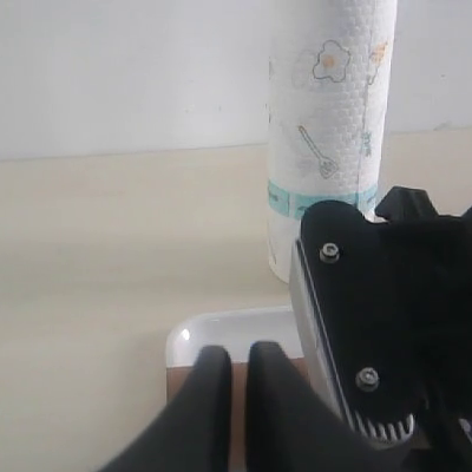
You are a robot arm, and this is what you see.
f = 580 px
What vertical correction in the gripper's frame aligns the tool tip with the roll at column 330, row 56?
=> Up by 62 mm.
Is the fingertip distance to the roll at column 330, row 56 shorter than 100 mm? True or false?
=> False.
